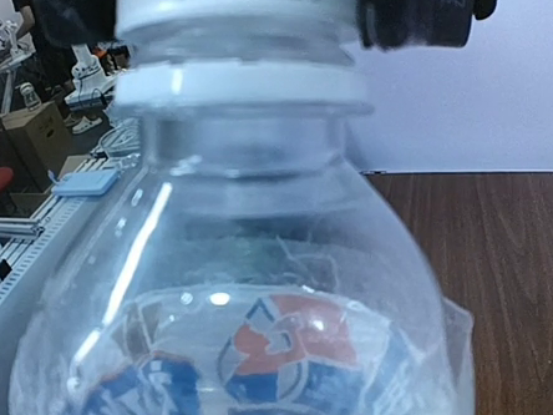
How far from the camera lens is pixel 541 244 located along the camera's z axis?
18.00 inches

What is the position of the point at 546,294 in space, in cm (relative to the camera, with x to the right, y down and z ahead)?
(30.2, 9.6, 39.9)

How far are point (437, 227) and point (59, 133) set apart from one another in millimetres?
2872

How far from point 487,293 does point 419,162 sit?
0.287 m

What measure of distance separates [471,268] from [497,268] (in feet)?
0.107

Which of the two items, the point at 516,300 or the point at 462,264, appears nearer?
the point at 516,300

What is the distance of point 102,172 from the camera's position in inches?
31.91

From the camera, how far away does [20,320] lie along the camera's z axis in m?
0.525

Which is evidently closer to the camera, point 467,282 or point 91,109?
point 467,282

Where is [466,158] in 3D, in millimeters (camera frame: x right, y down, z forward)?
(305, -77, 630)

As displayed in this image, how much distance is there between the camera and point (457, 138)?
0.615m

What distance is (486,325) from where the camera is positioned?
39.3 cm

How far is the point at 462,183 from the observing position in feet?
1.926

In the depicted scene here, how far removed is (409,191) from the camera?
1.971 feet

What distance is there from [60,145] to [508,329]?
9.719 ft

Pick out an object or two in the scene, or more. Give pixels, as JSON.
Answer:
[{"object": "white-blue label", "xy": [270, 391]}]

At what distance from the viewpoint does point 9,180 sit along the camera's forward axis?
5.641ft

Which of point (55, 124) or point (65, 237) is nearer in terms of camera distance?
point (65, 237)
